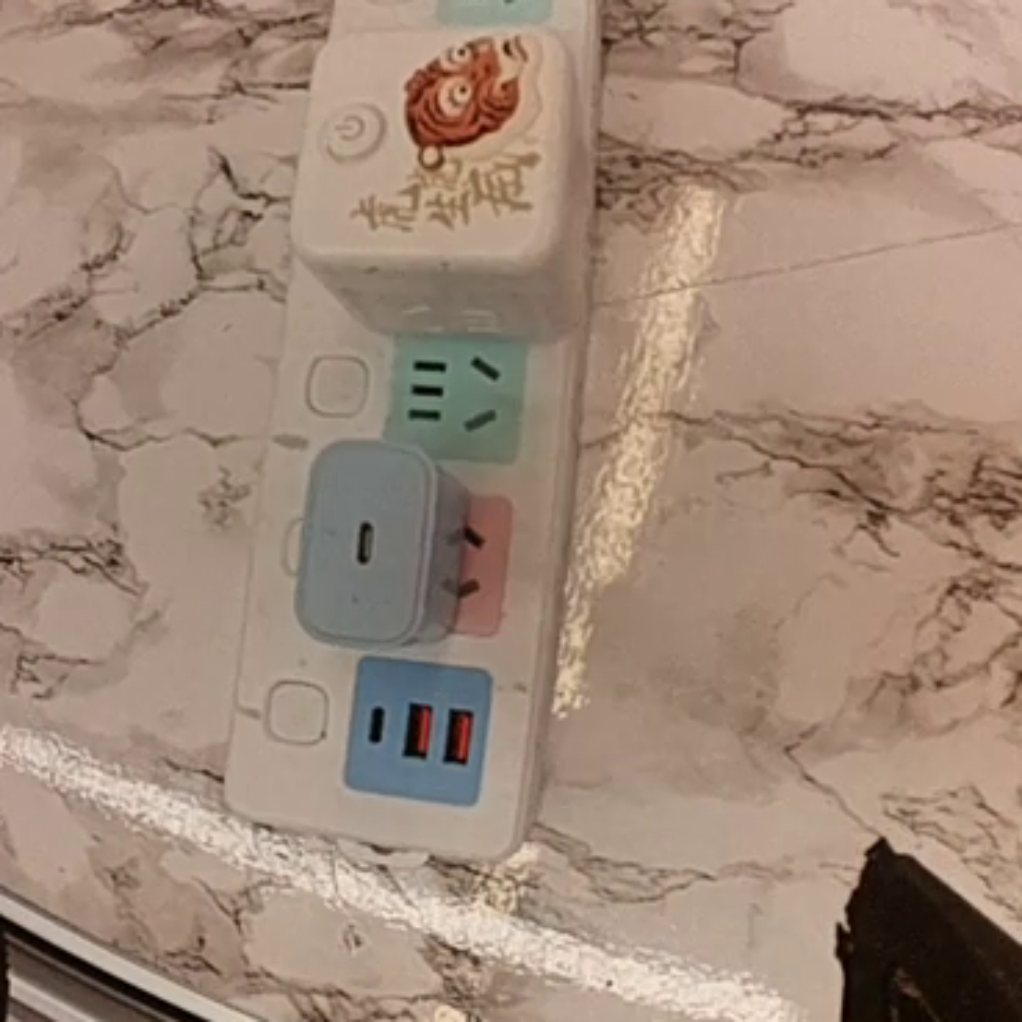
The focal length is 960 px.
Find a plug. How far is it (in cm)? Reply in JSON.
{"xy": [383, 530], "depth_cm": 19.3}
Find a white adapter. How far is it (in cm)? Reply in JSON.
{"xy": [458, 81], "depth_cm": 18.6}
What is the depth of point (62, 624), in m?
0.28
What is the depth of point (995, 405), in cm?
23.4
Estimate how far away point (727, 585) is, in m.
0.24
